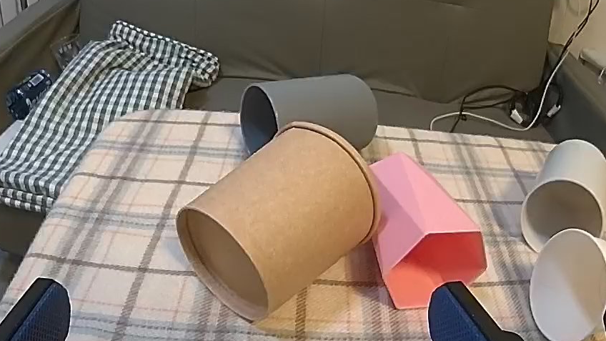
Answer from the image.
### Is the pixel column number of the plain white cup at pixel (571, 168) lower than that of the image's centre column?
no

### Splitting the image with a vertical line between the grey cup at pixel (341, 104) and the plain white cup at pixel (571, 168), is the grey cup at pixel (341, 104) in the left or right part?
left

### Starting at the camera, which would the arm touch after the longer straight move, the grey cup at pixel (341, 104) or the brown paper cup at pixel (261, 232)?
the grey cup

